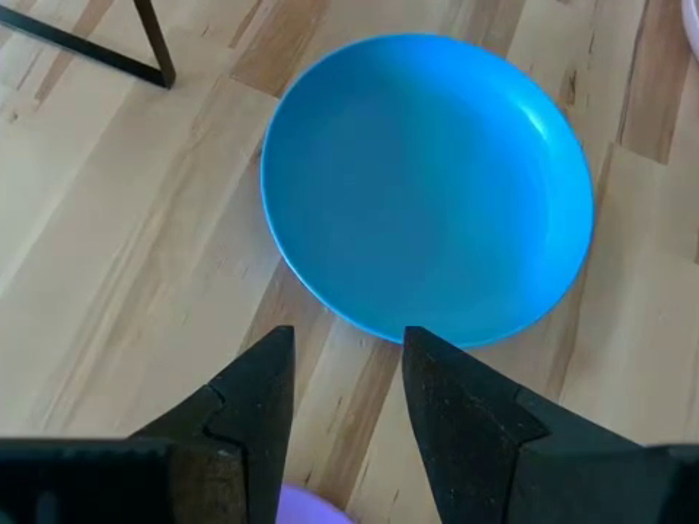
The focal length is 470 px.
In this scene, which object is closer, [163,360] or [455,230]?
[163,360]

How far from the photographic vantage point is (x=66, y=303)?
0.834 feet

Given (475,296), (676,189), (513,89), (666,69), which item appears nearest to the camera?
(475,296)

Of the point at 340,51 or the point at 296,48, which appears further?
the point at 296,48

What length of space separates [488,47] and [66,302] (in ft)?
1.090

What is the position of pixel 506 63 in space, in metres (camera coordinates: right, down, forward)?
(0.099, -0.127, 0.309)

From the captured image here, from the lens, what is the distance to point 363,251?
0.287m

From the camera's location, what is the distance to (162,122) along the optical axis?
0.293 metres

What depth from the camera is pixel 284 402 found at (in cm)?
8.4

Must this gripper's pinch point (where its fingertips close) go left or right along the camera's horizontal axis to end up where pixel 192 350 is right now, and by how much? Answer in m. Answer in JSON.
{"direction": "left", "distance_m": 0.090}

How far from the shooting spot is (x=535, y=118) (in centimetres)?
31.4

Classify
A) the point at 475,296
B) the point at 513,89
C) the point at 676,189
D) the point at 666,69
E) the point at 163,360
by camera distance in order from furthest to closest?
the point at 666,69 → the point at 676,189 → the point at 513,89 → the point at 475,296 → the point at 163,360

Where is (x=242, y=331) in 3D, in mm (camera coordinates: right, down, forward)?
(-62, 40, 268)

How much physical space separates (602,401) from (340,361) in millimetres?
161

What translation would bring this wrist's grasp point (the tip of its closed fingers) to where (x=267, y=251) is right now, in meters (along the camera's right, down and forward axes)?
(-0.051, -0.027, 0.173)

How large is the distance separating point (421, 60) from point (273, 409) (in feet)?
0.955

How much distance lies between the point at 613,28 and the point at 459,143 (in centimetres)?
17.5

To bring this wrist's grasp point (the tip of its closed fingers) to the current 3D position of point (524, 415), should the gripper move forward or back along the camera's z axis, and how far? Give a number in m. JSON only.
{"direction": "back", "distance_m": 0.042}

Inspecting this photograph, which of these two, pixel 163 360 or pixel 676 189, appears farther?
pixel 676 189

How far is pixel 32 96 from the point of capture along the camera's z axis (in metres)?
0.283

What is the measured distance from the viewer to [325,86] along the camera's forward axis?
11.62 inches

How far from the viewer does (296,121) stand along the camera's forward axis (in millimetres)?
286

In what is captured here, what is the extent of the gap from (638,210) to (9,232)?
40.3 cm

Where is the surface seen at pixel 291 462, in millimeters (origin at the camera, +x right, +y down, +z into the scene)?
(-32, 109, 254)

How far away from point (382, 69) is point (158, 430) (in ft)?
0.967

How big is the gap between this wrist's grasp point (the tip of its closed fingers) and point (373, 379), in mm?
171

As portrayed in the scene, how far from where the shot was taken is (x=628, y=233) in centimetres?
32.9
